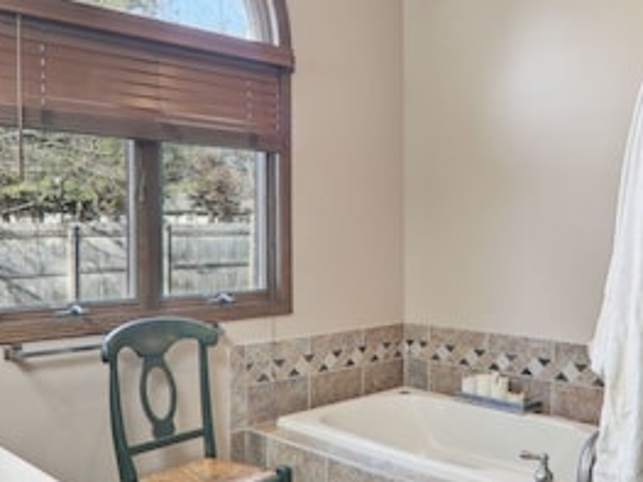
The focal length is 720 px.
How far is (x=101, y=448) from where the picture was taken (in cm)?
265

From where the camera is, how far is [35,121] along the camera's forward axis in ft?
8.01

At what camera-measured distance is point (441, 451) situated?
10.7 feet

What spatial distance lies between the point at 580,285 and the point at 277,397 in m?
1.38

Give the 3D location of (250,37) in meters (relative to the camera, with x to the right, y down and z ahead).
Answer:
(-0.30, -0.88, 3.08)

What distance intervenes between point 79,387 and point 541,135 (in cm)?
213

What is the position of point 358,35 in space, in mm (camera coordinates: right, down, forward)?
(184, -995, 3435)

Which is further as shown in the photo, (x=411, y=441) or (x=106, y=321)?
(x=411, y=441)

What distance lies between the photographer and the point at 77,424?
2586mm

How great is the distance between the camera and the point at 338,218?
3.36 metres

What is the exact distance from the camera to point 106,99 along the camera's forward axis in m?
2.63

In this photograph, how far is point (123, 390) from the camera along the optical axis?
8.84 ft

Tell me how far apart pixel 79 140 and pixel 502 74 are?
6.07ft

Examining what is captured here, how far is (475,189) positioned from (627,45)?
92 cm

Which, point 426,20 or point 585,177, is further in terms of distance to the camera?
point 426,20

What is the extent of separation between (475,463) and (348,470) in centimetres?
80

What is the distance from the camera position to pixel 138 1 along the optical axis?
276cm

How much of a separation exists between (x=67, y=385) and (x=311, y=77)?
65.1 inches

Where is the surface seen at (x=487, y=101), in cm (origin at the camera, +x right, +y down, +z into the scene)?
(78, -65, 329)

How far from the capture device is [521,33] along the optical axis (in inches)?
124
